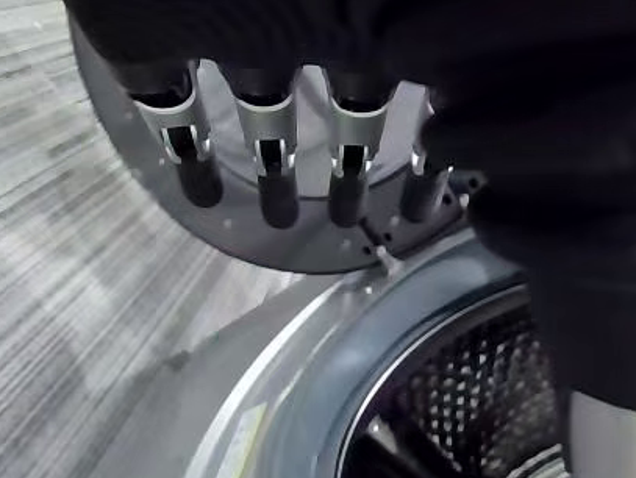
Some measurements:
deeper object, the spot at (413, 349) vs the spot at (577, 414): spot at (413, 349)
closer to viewer the spot at (547, 256) vs the spot at (263, 138): spot at (547, 256)
depth to the spot at (72, 355) (cm): 56
the spot at (324, 5) observed depth (cm): 8
distance the spot at (263, 138) to the spot at (547, 256) (cm): 13
range to the spot at (572, 442) (cm): 7
range the spot at (72, 355) to the spot at (572, 442) (cm): 59
